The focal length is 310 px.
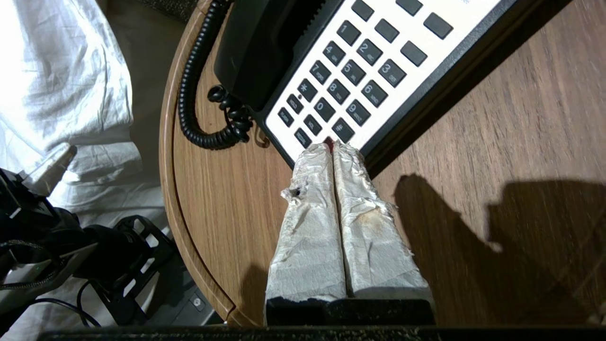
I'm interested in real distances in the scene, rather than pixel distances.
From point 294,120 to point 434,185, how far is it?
0.11 m

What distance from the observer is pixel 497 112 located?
185 mm

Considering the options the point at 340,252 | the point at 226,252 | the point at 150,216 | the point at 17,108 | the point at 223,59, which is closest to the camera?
the point at 340,252

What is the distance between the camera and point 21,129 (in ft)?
1.54

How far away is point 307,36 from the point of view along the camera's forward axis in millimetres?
211

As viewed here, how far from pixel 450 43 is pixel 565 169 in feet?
0.31

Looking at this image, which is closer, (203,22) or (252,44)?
(252,44)

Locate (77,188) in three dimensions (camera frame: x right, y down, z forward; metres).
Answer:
(-0.399, 0.028, 0.535)

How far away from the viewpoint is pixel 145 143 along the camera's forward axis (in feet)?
1.83

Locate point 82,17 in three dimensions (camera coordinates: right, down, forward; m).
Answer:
(-0.285, -0.203, 0.391)

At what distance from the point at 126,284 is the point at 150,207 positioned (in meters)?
0.16

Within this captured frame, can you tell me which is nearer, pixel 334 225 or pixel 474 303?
pixel 334 225

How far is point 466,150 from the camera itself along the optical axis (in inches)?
7.63

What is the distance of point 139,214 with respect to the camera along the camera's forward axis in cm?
63.1

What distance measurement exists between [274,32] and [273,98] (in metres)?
0.05

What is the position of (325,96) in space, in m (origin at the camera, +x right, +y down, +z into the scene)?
(0.016, -0.052, 0.206)

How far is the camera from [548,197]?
169mm

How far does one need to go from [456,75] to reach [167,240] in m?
0.54

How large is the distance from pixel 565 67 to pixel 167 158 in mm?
360

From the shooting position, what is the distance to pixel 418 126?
8.25 inches

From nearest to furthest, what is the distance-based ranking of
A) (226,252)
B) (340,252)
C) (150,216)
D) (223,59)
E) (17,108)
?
(340,252) → (223,59) → (226,252) → (17,108) → (150,216)

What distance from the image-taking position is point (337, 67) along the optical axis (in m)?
0.20

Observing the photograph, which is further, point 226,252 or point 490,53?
point 226,252
